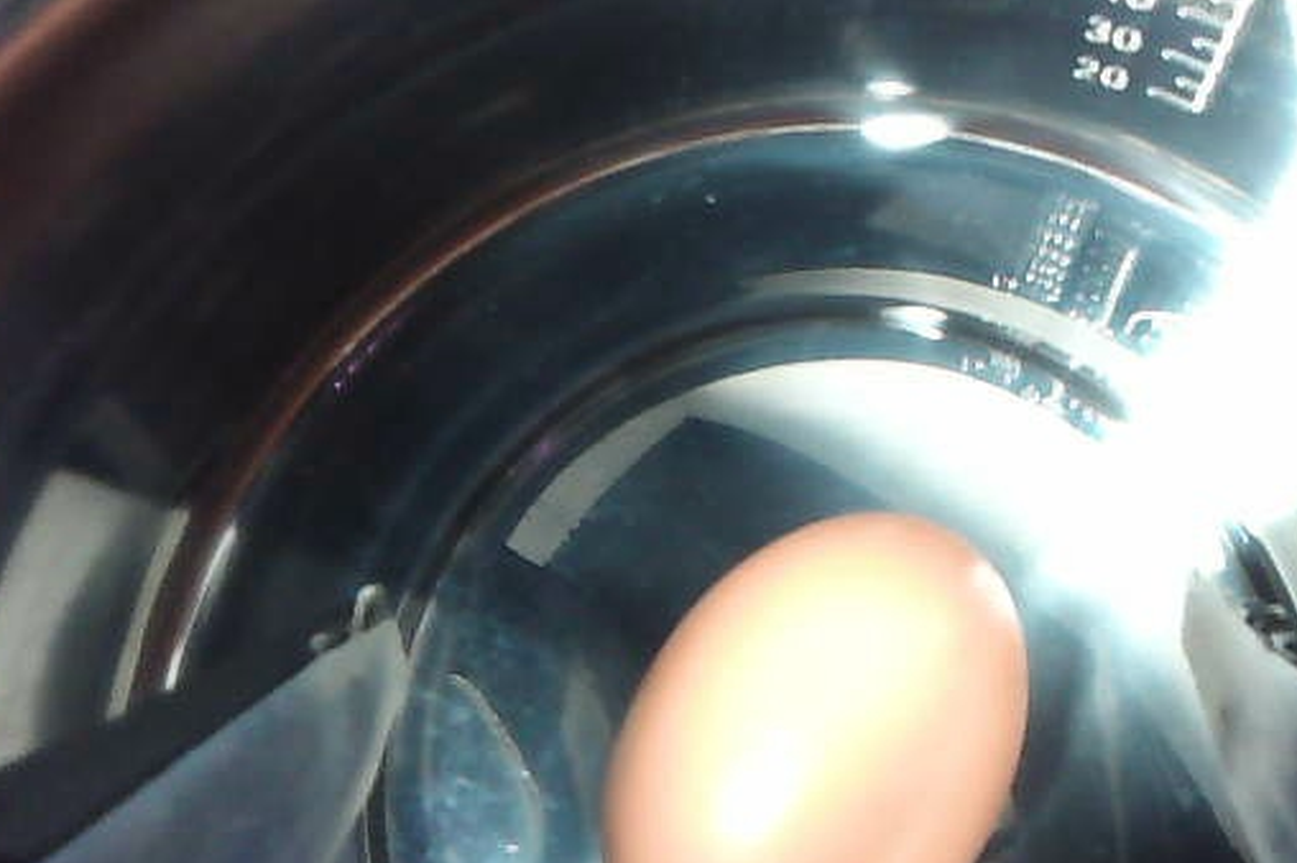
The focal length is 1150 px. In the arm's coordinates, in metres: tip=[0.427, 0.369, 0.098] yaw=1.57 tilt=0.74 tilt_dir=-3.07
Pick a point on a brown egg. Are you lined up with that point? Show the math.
Brown egg: pixel (823, 749)
Spot straight below the gripper: (803, 622)
Error right in the picture ≈ 0.003 m
Error up in the picture ≈ -0.016 m
Picture right, in the arm's axes = (cos(yaw), sin(yaw)) = (cos(1.57), sin(1.57)) = (0.001, 1.000)
Picture up, in the arm's axes = (-sin(yaw), cos(yaw)) = (-1.000, 0.001)
Move = error right * picture right + error up * picture up = 0.003 * (0.001, 1.000) + (-0.016) * (-1.000, 0.001) = (0.016, 0.003) m
Goal = tip + move = (0.427, 0.369) + (0.016, 0.003) = (0.443, 0.372) m
Distance to move = sqrt(0.016^2 + 0.003^2) = 0.016 m
Lined up (within 0.02 m)? 0.016 < 0.02, so yes
